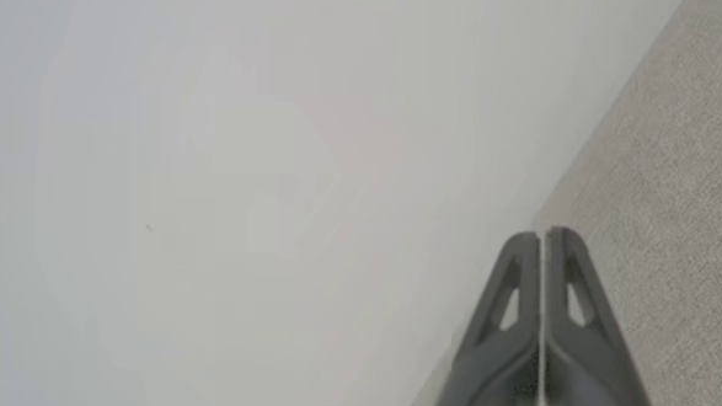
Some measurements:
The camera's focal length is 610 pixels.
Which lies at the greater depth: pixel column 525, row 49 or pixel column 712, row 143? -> Pixel column 525, row 49.
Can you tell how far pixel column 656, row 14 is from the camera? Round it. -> Approx. 0.53 meters.
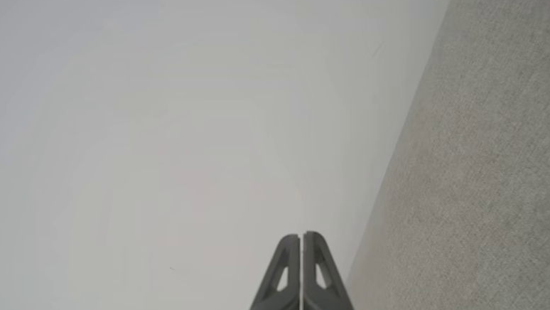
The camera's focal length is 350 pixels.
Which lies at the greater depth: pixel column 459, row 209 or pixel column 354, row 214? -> Pixel column 354, row 214.
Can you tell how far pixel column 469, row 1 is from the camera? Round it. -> Approx. 0.30 meters.
